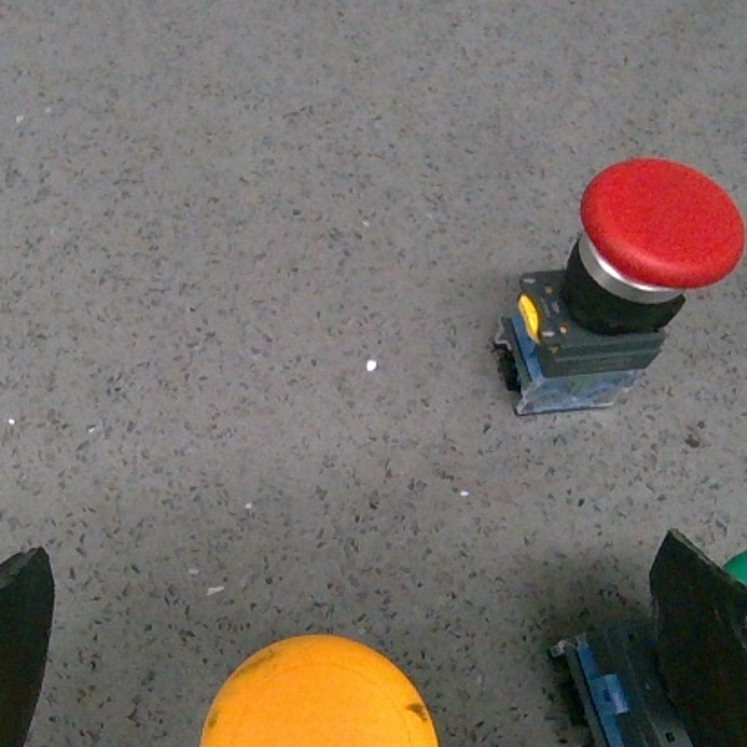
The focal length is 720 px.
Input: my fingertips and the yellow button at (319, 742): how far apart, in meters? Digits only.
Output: 0.033
